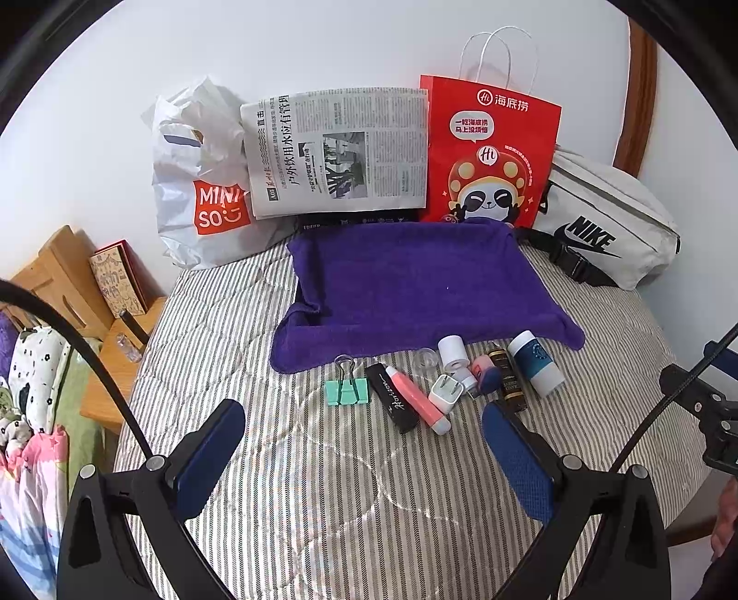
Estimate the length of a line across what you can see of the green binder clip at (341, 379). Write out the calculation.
Actual span ≈ 4.0 cm
Edges: (326, 381), (365, 378)
Span in the image = √((365 - 326)² + (381 - 378)²) = 39 px
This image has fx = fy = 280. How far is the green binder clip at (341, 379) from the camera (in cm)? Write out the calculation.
Distance = focal length · actual span / span in the image = 280 · 4.0 / 39 = 28.7 cm
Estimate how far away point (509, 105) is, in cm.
29.5
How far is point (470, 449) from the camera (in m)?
0.240
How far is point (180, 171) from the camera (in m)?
0.287
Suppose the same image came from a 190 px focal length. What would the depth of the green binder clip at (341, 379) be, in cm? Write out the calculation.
Distance = focal length · actual span / span in the image = 190 · 4.0 / 39 = 19.5 cm
